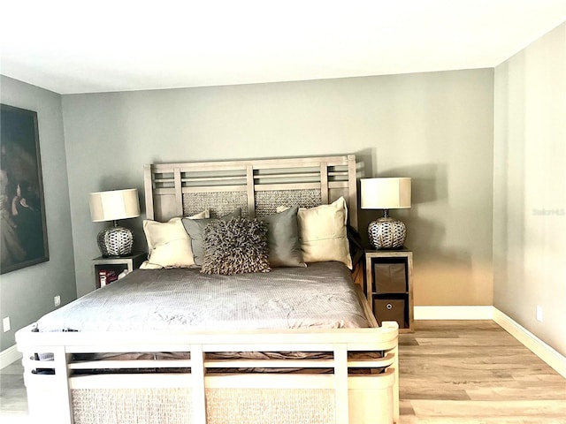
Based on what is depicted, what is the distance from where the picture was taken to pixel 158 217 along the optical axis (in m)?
4.25

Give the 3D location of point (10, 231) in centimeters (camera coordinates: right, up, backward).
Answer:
(-216, -16, -347)

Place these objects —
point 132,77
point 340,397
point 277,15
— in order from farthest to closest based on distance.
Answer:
point 132,77 > point 277,15 > point 340,397

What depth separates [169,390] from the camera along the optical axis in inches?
87.5

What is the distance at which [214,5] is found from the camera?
2369mm

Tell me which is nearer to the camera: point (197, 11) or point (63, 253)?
point (197, 11)

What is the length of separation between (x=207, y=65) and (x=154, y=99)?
0.97 m

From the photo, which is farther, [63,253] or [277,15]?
[63,253]

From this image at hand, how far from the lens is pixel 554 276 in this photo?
9.90ft

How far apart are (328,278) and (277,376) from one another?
1.01 m

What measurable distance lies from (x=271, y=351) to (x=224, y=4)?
184cm

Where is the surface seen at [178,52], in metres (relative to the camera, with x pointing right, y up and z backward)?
(-0.76, 1.16, -3.17)

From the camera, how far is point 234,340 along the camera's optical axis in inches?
85.4

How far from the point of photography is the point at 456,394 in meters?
2.72

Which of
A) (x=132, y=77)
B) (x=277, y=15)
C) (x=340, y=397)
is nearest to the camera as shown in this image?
(x=340, y=397)

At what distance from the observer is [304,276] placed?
315cm

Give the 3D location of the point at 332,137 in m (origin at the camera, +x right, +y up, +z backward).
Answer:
(0.47, 0.70, -4.12)

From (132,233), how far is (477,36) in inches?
133

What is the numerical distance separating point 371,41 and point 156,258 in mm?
2424

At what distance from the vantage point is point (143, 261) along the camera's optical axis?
4.21m

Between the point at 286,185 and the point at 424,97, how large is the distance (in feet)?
4.91

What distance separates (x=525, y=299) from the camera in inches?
136

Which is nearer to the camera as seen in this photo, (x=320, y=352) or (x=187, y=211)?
(x=320, y=352)
